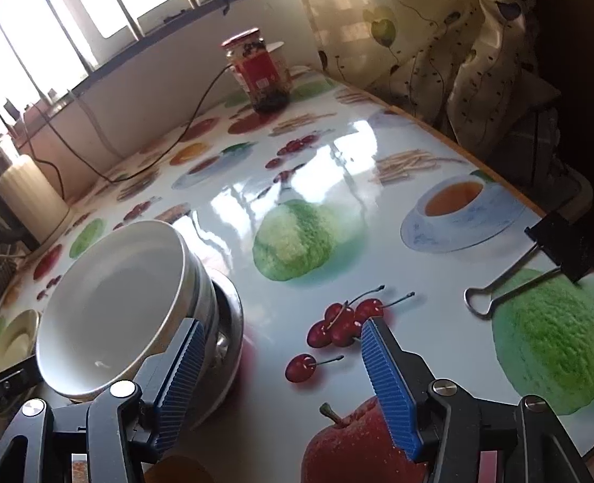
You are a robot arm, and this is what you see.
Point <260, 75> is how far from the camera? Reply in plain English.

The photo places point <260, 75> at a depth of 44.4 centimeters.

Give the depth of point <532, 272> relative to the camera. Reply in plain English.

The distance from the camera to point <532, 272> is 15.5 centimeters.

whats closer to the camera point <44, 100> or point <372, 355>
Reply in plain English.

Of point <44, 100> and point <372, 355>, the lower depth value goes to point <372, 355>.

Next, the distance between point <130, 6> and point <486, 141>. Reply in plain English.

The estimated distance from point <486, 141> to point <130, 6> is 75.1 centimeters.

